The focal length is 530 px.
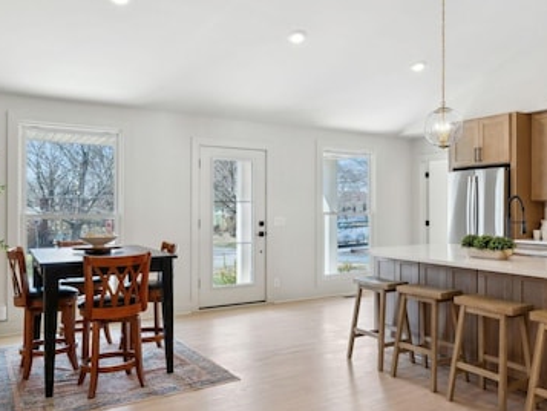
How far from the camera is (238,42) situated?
5002mm

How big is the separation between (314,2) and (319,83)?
153cm

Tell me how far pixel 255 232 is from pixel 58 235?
85.8 inches

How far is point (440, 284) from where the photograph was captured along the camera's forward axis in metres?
3.96

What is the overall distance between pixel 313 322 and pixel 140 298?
91.6 inches

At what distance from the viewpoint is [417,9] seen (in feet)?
15.6

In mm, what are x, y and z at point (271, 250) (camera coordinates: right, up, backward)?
(-1, -584, -6876)

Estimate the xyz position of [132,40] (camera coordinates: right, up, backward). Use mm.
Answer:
(-1186, 1413, -4810)

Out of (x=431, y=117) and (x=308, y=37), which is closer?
(x=431, y=117)

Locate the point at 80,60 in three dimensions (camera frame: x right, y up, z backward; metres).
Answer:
(-1.69, 1.29, -5.05)

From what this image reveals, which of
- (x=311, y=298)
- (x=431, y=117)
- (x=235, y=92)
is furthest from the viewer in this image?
(x=311, y=298)

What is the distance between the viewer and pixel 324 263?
7.26 m

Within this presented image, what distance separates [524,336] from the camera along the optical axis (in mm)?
3086

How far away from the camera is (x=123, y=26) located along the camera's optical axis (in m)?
4.59

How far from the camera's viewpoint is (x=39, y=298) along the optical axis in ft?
13.3

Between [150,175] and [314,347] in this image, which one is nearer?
[314,347]

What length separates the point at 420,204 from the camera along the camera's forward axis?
7857 mm

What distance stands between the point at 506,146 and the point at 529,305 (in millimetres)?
3263

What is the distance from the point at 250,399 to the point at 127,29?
3.13 metres

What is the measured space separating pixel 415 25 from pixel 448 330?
9.61 ft

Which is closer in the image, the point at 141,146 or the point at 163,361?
the point at 163,361

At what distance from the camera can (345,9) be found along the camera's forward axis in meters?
4.63

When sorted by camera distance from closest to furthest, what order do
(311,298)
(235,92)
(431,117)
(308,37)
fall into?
(431,117), (308,37), (235,92), (311,298)
